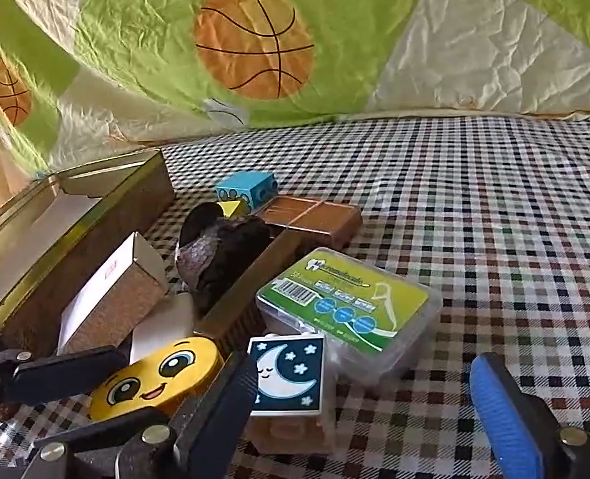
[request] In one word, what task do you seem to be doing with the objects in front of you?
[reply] Grasping
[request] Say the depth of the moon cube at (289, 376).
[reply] 13.1 centimetres
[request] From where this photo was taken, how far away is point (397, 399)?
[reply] 14.4 centimetres
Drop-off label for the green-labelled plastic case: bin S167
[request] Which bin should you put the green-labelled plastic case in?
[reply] Bin S167
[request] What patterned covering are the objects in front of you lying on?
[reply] A checkered cloth
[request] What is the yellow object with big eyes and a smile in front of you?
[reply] It is a yellow smiley-face item with a cartoon face on it.
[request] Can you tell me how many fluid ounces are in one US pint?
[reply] 16 fluid ounces
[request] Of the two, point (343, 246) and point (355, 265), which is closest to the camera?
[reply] point (355, 265)
